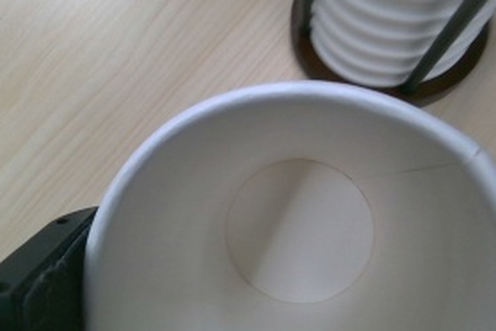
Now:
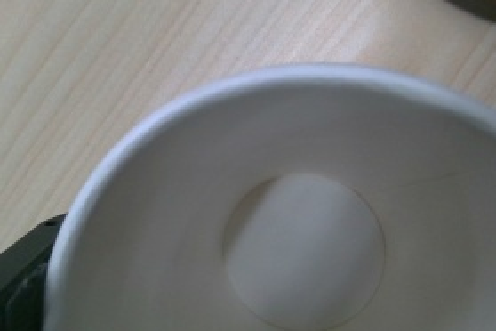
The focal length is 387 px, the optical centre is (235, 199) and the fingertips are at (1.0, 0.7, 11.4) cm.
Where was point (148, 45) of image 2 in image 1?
[137, 118]
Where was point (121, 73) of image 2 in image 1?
[116, 136]
